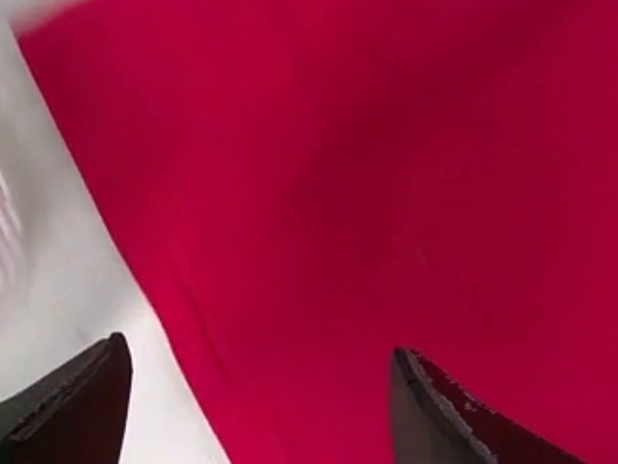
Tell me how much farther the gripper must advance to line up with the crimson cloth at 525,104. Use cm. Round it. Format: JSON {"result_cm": 10}
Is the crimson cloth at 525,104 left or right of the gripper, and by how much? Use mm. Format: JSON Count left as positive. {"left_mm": -75}
